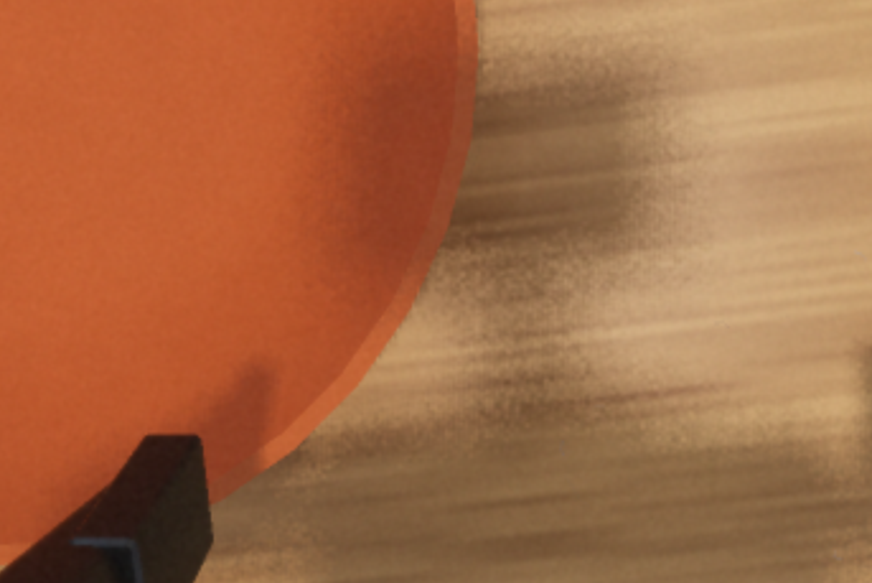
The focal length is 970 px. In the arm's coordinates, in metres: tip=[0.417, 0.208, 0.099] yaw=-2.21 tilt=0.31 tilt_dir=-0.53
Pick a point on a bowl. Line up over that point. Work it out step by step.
Bowl: pixel (67, 118)
Spot straight below the gripper: (596, 389)
Error right in the image ≈ -0.097 m
Error up in the image ≈ 0.050 m
Image right, in the arm's axes = (cos(yaw), sin(yaw)) = (cos(-2.21), sin(-2.21)) = (-0.597, -0.803)
Image up, in the arm's axes = (-sin(yaw), cos(yaw)) = (0.803, -0.597)
Move = error right * image right + error up * image up = -0.097 * (-0.597, -0.803) + 0.050 * (0.803, -0.597) = (0.098, 0.048) m
Target = tip + move = (0.417, 0.208) + (0.098, 0.048) = (0.515, 0.256) m
Length of the move = sqrt(0.098^2 + 0.048^2) = 0.109 m
Lined up already (within 0.02 m)? 0.109 >= 0.02, so no
